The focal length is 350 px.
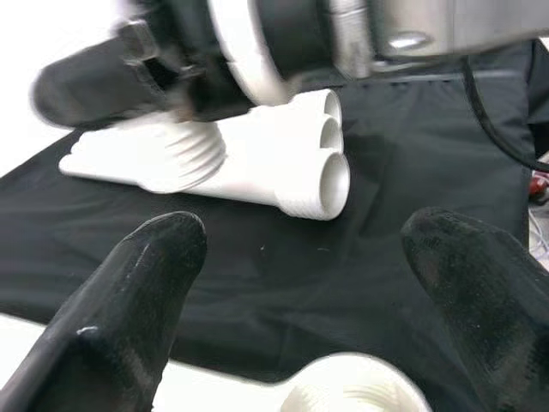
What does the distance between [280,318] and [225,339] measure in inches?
1.54

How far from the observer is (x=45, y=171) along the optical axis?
0.528 meters

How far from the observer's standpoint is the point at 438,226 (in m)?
0.087

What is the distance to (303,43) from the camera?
83 mm

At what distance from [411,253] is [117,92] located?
89mm

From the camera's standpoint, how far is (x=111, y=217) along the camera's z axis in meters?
0.385

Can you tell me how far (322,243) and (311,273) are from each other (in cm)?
3.0

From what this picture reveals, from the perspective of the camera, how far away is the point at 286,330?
222 millimetres

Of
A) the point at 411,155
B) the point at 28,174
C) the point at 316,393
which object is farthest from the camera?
the point at 28,174

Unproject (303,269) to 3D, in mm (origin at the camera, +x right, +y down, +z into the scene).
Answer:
(16, 48, 258)

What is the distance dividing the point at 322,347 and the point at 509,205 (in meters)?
0.178

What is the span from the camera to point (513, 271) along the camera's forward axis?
0.212 feet

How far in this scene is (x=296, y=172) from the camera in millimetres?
280

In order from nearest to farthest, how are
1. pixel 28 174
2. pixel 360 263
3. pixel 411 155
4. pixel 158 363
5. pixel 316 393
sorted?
1. pixel 158 363
2. pixel 316 393
3. pixel 360 263
4. pixel 411 155
5. pixel 28 174

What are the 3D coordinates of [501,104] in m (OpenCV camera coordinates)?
(0.241, -0.112, 0.379)

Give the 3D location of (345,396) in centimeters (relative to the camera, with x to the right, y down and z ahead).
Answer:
(3.3, 10.0, 18.1)

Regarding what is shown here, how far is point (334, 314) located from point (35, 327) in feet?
0.847

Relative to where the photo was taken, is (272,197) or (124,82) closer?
(124,82)

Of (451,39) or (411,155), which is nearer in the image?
(451,39)

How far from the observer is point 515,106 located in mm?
373

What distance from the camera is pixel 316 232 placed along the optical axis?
0.938 ft

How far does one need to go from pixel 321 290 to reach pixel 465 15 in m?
0.193
